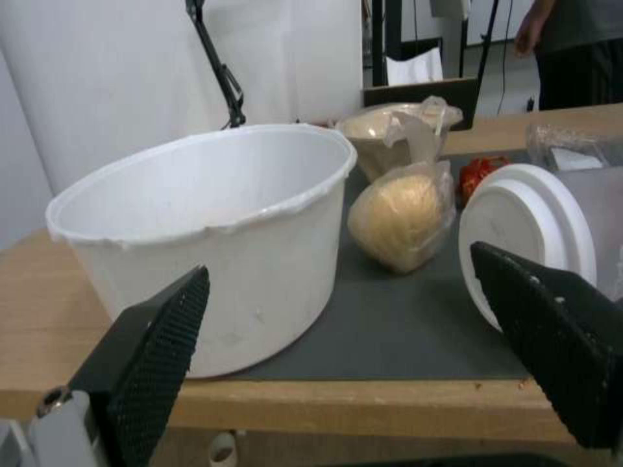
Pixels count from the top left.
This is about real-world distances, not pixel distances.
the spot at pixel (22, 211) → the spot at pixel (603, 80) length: 1891 millimetres
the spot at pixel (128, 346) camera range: 77 millimetres
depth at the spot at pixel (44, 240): 456 millimetres
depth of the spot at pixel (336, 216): 227 millimetres
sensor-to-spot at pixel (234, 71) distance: 782 millimetres
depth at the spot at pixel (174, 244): 160 millimetres
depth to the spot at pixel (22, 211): 812 millimetres
